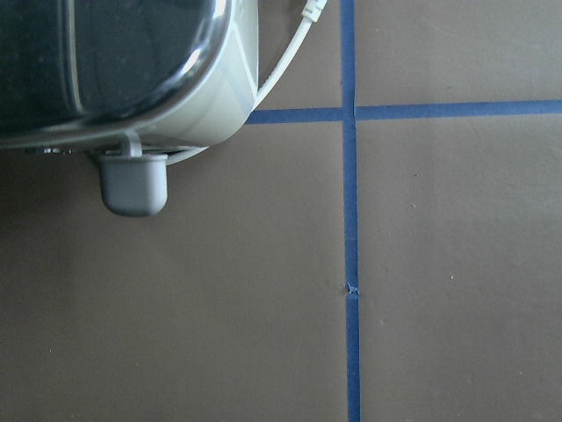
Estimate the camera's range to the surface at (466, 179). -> About 30.5 centimeters.
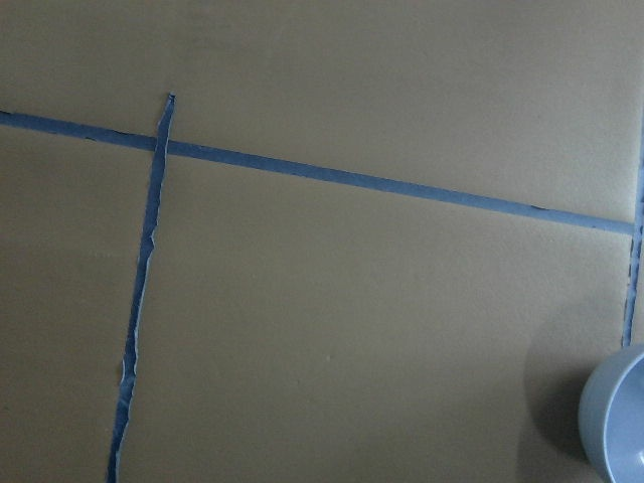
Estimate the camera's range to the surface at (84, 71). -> About 32.3 centimeters.
